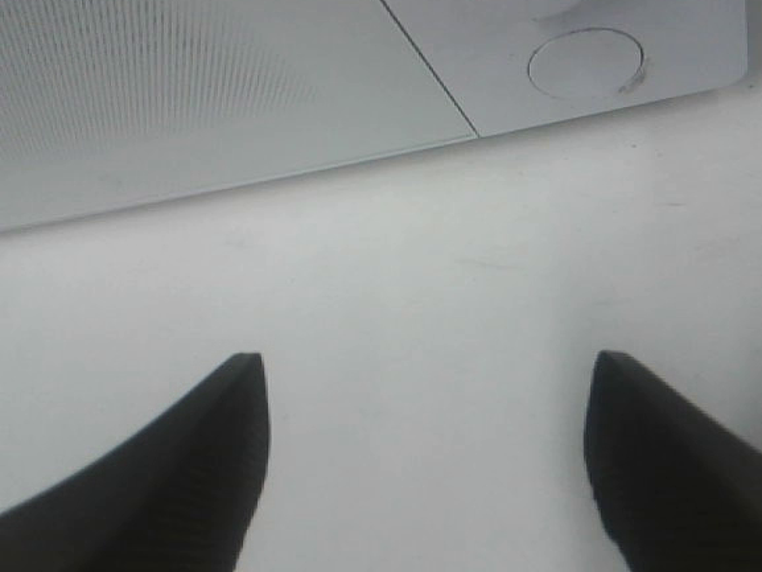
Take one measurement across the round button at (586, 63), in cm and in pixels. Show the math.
Physical size: about 3.6 cm
Endpoints: (527, 68), (641, 60)
Apparent size = sqrt((641 - 527)^2 + (68 - 60)^2) = 114 px
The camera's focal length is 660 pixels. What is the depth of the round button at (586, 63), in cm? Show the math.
Distance from the camera = focal length * physical size / apparent size = 660 * 3.6 / 114 = 20.8 cm
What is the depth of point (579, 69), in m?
0.21
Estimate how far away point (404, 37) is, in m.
0.20
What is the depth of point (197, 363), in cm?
28.9
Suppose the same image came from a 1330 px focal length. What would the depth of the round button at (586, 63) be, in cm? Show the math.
Distance from the camera = focal length * physical size / apparent size = 1330 * 3.6 / 114 = 42.0 cm
